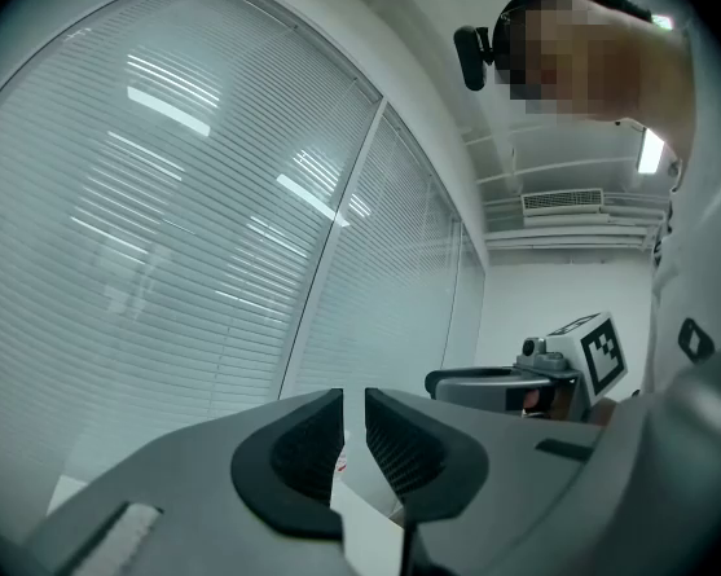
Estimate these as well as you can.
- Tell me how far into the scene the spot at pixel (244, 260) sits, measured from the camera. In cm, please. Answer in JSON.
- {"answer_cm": 41.6}
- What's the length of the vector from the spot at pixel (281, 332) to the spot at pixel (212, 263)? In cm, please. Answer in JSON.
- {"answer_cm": 24.2}
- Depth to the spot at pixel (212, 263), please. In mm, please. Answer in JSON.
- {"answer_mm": 363}
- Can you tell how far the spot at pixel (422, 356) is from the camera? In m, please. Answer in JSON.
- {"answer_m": 1.038}
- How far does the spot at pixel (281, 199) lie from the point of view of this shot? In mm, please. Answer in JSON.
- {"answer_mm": 479}
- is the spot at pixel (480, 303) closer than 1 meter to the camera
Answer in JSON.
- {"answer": false}
